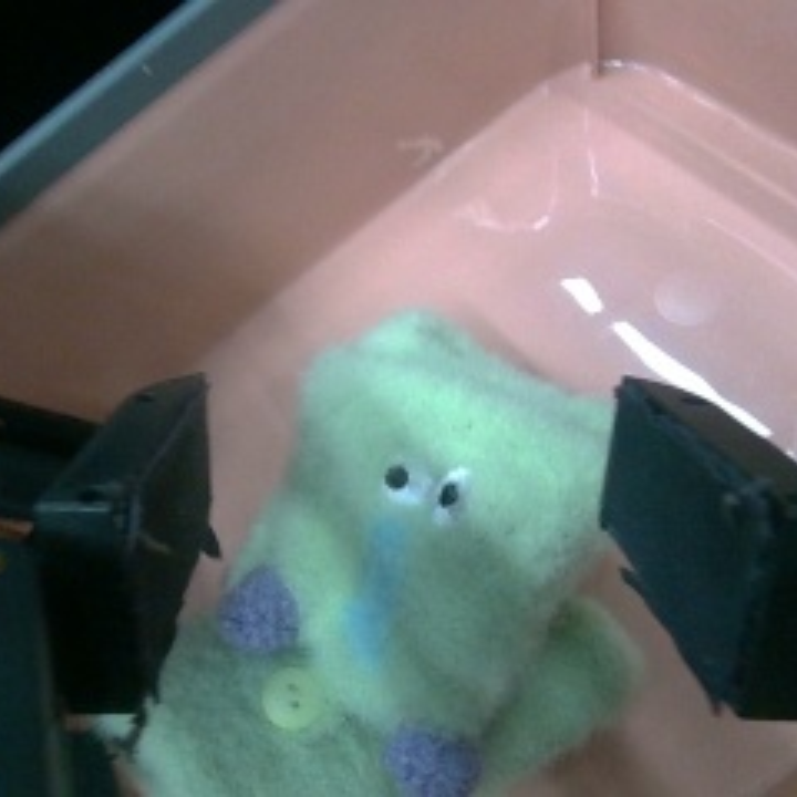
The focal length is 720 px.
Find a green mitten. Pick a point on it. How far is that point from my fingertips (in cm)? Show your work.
Where the fingertips would meet: pixel (394, 440), depth ~ 11.2 cm
Green mitten: pixel (393, 669), depth ~ 12.5 cm
Ahead = object depth - fingertip depth = 12.5 - 11.2 = 1.3 cm
Right of the fingertips ~ 0.1 cm
Down from the fingertips ~ 4.0 cm
Straight-line distance = sqrt(ahead**2 + right**2 + down**2) = sqrt(1.3**2 + 0.1**2 + 4.0**2) = 4.2 cm
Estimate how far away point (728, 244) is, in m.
0.188
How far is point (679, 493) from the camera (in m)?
0.081
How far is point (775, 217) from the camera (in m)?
0.186
